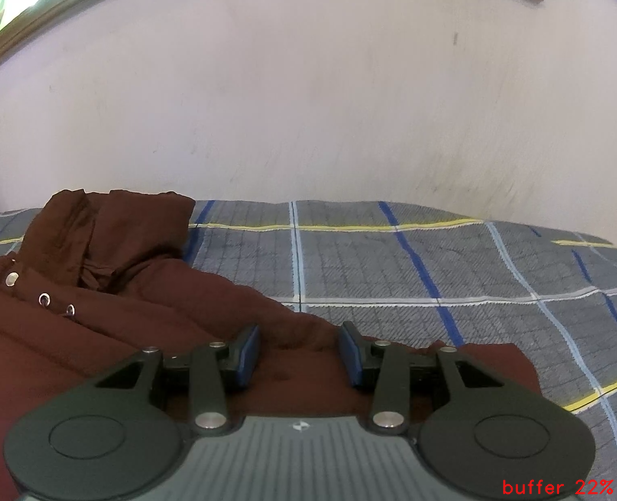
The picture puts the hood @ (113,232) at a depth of twenty centimetres.
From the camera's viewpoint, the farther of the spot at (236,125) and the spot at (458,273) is the spot at (236,125).
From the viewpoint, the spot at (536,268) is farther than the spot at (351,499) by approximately twenty centimetres.
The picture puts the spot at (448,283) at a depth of twenty-three centimetres.
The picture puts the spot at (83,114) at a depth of thirty-two centimetres.
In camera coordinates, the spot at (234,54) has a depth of thirty centimetres.
